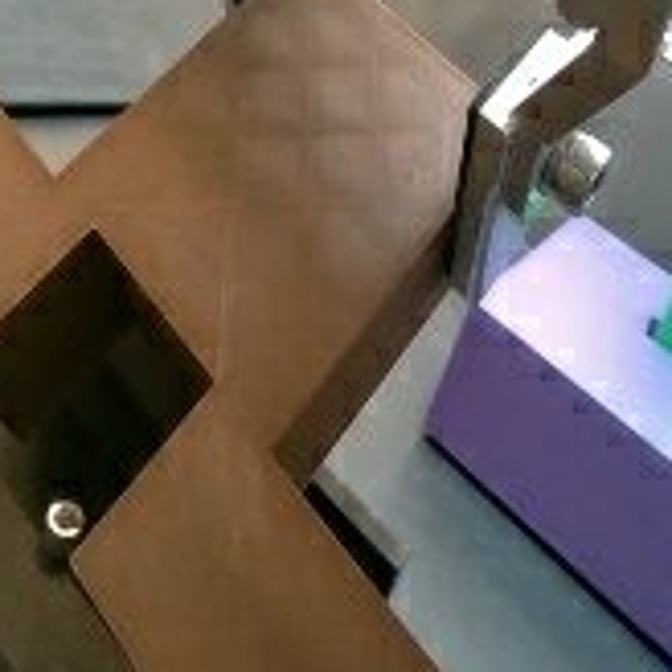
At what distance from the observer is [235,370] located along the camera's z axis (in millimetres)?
109

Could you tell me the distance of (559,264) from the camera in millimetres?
335

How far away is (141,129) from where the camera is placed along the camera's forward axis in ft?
0.41

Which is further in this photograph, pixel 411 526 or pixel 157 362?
pixel 411 526

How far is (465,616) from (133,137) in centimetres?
16.0

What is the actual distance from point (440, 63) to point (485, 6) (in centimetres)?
44.4

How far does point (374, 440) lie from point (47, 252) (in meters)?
0.17

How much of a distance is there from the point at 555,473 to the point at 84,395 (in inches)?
6.81

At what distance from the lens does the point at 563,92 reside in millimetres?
103

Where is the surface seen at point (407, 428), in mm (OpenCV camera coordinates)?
(31, 30, 281)

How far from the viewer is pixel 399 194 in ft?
0.40

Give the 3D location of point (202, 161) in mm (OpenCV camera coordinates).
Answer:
(-26, -26, 123)

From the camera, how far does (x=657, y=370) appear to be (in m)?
0.29

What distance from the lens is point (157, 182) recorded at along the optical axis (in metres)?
0.12

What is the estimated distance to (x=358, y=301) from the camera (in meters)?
0.11

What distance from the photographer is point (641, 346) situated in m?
0.30

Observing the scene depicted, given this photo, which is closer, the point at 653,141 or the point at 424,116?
the point at 424,116

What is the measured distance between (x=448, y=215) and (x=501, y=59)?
0.45 metres

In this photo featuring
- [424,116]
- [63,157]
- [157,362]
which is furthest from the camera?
[63,157]

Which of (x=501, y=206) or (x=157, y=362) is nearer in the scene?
(x=501, y=206)

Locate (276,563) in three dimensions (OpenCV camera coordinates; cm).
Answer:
(-0.9, 2.5, 9.7)

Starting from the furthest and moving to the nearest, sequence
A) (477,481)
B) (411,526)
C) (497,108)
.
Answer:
(477,481) > (411,526) > (497,108)

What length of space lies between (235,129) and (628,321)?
25.5 cm
